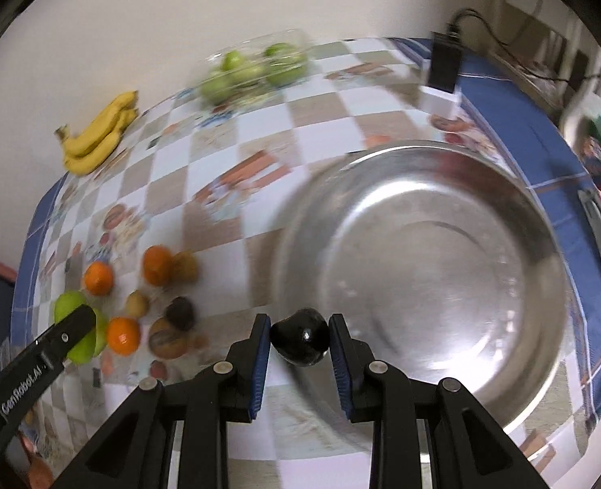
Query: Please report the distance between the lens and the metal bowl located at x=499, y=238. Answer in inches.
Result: 6.4 in.
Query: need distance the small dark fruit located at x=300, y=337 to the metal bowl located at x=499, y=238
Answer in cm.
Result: 18.8 cm.
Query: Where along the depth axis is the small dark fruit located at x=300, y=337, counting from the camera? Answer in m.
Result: 0.106 m.
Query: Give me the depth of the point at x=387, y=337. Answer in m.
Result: 0.157 m.
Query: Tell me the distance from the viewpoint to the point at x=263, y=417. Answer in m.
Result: 0.148 m.
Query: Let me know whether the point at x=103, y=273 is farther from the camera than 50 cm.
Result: Nope.
